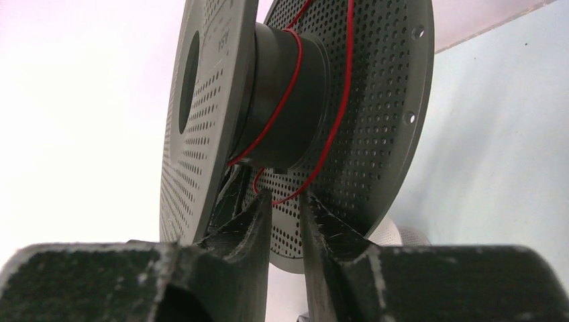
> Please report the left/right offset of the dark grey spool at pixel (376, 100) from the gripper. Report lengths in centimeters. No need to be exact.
4 centimeters right
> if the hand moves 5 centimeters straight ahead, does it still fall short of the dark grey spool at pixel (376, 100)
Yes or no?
No
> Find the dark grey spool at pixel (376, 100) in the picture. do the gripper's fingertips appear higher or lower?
Lower
